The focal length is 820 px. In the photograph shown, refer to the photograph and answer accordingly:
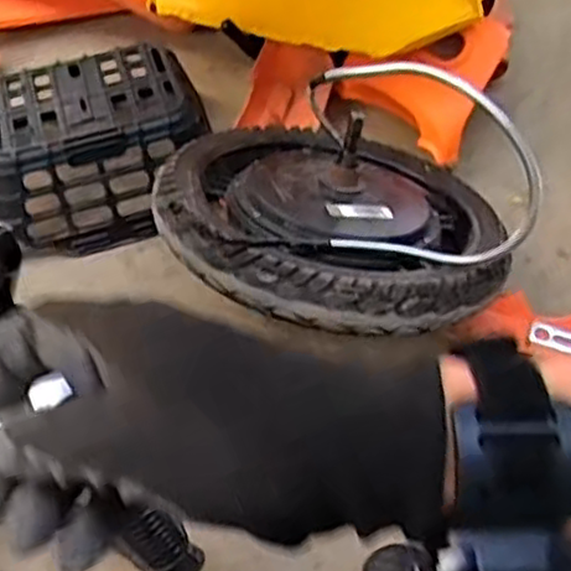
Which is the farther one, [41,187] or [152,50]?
[152,50]

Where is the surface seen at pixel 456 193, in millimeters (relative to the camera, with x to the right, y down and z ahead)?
(206, -110, 975)

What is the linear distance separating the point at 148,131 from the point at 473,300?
453 mm

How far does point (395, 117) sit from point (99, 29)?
0.524 metres

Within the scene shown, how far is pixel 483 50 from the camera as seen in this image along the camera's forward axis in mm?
1024

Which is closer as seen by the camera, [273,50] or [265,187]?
[265,187]

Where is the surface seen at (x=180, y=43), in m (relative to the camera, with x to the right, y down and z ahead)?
(-0.166, -0.382, 1.290)

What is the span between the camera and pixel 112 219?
3.368 ft

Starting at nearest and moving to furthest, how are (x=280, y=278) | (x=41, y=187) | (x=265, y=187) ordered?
(x=280, y=278) < (x=265, y=187) < (x=41, y=187)

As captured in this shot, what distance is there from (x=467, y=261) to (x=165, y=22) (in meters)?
0.688

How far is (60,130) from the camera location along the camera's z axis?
1015 mm

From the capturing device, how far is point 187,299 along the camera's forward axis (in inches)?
41.05

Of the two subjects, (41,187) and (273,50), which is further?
(273,50)

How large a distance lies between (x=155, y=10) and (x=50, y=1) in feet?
0.669

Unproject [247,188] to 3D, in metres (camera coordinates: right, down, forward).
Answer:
(-0.041, -0.104, 0.878)

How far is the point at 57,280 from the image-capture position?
3.374 feet

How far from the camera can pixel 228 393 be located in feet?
0.763

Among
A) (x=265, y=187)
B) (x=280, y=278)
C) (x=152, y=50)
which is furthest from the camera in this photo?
(x=152, y=50)

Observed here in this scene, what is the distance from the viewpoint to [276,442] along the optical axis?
0.229 metres

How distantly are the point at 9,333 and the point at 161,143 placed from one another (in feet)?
2.579

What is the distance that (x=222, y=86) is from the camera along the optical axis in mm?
1273

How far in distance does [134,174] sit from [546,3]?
2.381ft

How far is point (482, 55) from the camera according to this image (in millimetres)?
1020
